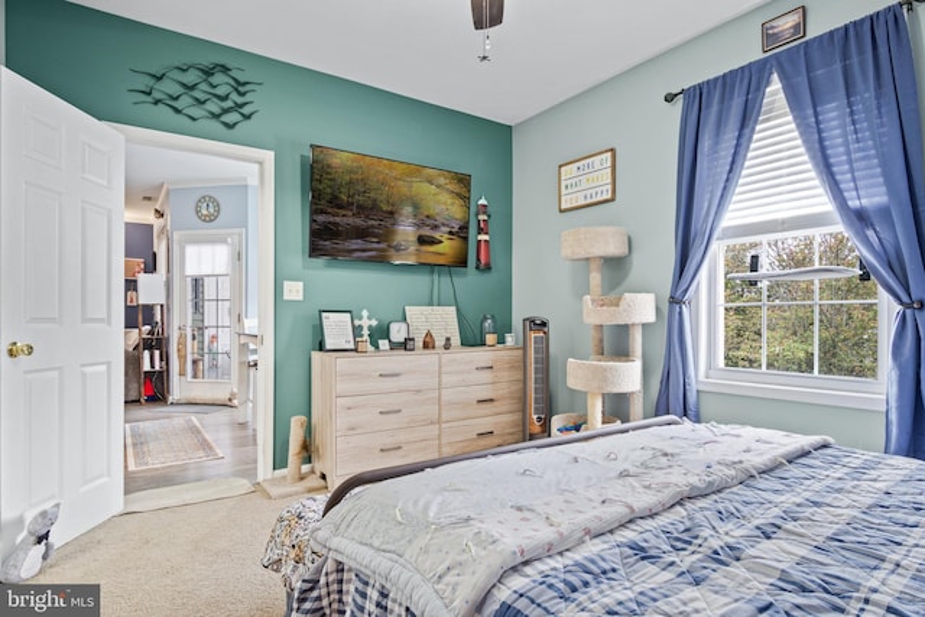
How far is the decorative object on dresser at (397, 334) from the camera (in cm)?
370.5
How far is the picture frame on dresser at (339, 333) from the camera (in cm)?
342.8
